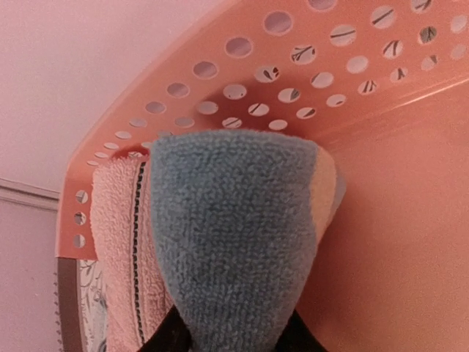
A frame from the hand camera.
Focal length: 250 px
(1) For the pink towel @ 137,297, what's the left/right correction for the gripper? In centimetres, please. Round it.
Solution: Just about 4cm left.
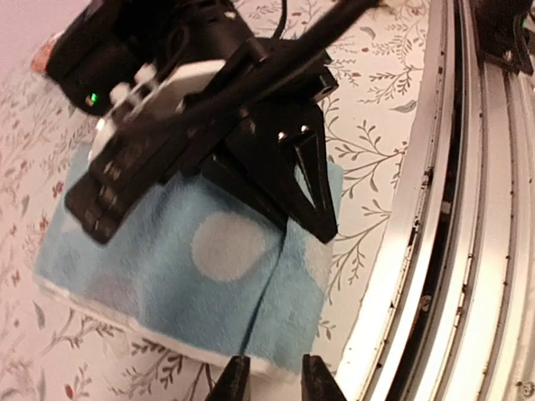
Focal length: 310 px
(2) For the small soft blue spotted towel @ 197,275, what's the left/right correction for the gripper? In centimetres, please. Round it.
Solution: Just about 5cm left.
